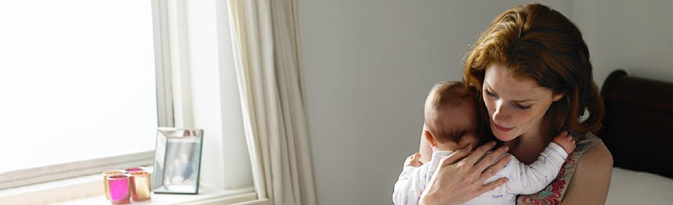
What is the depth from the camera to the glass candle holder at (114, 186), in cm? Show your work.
Opposite edges: (116, 170), (116, 203)
Physical size parallel to the image plane ≈ 10.9 cm
Apparent size = 203 − 170 = 33 px
Focal length ≈ 790 px
Depth = focal length × physical size ÷ apparent size = 790 × 10.9 ÷ 33 = 260.9 cm
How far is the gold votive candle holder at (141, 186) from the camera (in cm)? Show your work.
Opposite edges: (140, 170), (140, 202)
Physical size parallel to the image plane ≈ 10.1 cm
Apparent size = 202 − 170 = 32 px
Depth = focal length × physical size ÷ apparent size = 790 × 10.1 ÷ 32 = 249.3 cm
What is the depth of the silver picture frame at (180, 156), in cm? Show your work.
Opposite edges: (176, 127), (176, 194)
Physical size parallel to the image plane ≈ 22.4 cm
Apparent size = 194 − 127 = 67 px
Depth = focal length × physical size ÷ apparent size = 790 × 22.4 ÷ 67 = 264.1 cm
